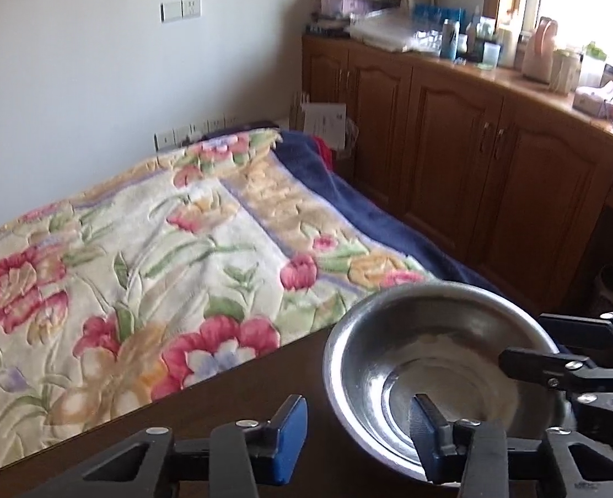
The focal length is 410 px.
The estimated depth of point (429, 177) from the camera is 140 centimetres.
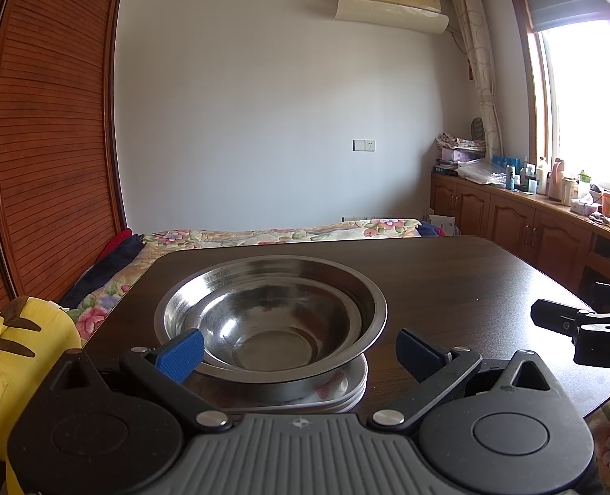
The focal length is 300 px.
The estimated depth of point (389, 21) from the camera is 174 centimetres.
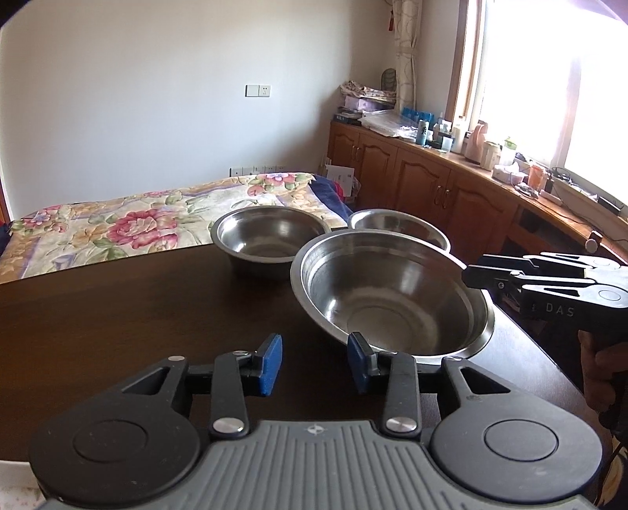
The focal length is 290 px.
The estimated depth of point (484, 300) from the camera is 22 centimetres.
